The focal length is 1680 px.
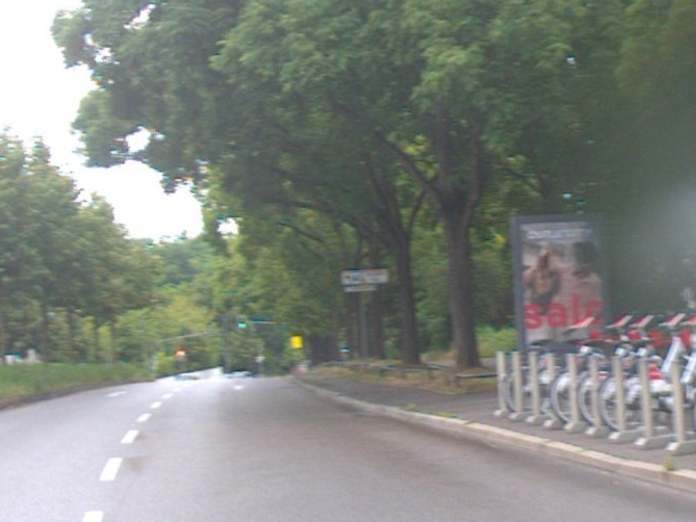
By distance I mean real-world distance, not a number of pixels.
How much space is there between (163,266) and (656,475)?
62.9m

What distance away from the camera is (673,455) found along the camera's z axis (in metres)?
13.4

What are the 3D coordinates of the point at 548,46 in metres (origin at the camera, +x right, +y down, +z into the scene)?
(2.92, -2.99, 24.42)

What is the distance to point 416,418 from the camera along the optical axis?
24.0m

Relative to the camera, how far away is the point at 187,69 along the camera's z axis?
32.0 meters

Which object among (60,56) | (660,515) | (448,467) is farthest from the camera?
(60,56)

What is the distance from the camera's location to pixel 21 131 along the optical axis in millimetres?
57946

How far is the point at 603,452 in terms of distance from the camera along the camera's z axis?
15.4m

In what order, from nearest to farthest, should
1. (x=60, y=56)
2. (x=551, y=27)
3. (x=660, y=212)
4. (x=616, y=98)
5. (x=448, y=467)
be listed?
(x=448, y=467) < (x=551, y=27) < (x=616, y=98) < (x=60, y=56) < (x=660, y=212)

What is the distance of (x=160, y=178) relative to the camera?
156 ft

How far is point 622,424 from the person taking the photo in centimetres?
1637

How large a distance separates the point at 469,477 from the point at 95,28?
1780 cm

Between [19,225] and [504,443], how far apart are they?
3287 cm

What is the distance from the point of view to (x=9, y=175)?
161ft

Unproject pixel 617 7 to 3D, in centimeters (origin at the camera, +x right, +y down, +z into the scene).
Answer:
(421, -379, 2611)

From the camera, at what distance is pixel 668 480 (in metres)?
13.4

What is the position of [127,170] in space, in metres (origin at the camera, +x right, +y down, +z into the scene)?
(-5.36, -2.12, 42.45)

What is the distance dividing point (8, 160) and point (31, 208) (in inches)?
69.0

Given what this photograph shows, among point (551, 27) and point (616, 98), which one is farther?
point (616, 98)

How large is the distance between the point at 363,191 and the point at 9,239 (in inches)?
470

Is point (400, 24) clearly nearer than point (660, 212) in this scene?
Yes

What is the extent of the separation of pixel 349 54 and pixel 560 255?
431cm
